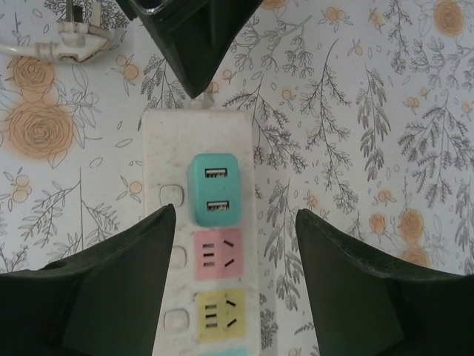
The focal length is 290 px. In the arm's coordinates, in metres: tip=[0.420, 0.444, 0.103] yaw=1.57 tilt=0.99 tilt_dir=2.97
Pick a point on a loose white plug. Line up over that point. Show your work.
Loose white plug: pixel (75, 38)
Going straight down, the gripper lands at: (230, 213)
Gap right in the picture ≈ -0.097 m
Gap up in the picture ≈ 0.116 m
Picture right, in the arm's axes = (cos(yaw), sin(yaw)) = (cos(1.57), sin(1.57)) = (0.001, 1.000)
Picture up, in the arm's axes = (-sin(yaw), cos(yaw)) = (-1.000, 0.001)
Move = gap right * picture right + gap up * picture up = -0.097 * (0.001, 1.000) + 0.116 * (-1.000, 0.001) = (-0.116, -0.097) m
Target = tip + move = (0.420, 0.444) + (-0.116, -0.097) = (0.304, 0.347) m
Distance to move = sqrt((-0.116)^2 + (-0.097)^2) = 0.151 m
Lined up already (within 0.02 m)? 0.151 >= 0.02, so no
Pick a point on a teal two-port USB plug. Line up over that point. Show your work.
Teal two-port USB plug: pixel (216, 189)
Going straight down, the gripper lands at: (230, 213)
Gap right in the picture ≈ -0.008 m
Gap up in the picture ≈ 0.013 m
Picture right, in the arm's axes = (cos(yaw), sin(yaw)) = (cos(1.57), sin(1.57)) = (0.001, 1.000)
Picture up, in the arm's axes = (-sin(yaw), cos(yaw)) = (-1.000, 0.001)
Move = gap right * picture right + gap up * picture up = -0.008 * (0.001, 1.000) + 0.013 * (-1.000, 0.001) = (-0.013, -0.008) m
Target = tip + move = (0.420, 0.444) + (-0.013, -0.008) = (0.407, 0.436) m
Distance to move = sqrt((-0.013)^2 + (-0.008)^2) = 0.015 m
Lined up already (within 0.02 m)? 0.015 < 0.02, so yes
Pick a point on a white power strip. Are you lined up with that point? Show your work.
White power strip: pixel (167, 133)
Going straight down, the gripper lands at: (230, 213)
Gap right in the picture ≈ -0.035 m
Gap up in the picture ≈ 0.053 m
Picture right, in the arm's axes = (cos(yaw), sin(yaw)) = (cos(1.57), sin(1.57)) = (0.001, 1.000)
Picture up, in the arm's axes = (-sin(yaw), cos(yaw)) = (-1.000, 0.001)
Move = gap right * picture right + gap up * picture up = -0.035 * (0.001, 1.000) + 0.053 * (-1.000, 0.001) = (-0.053, -0.035) m
Target = tip + move = (0.420, 0.444) + (-0.053, -0.035) = (0.367, 0.409) m
Distance to move = sqrt((-0.053)^2 + (-0.035)^2) = 0.064 m
Lined up (within 0.02 m)? 0.064 >= 0.02, so no
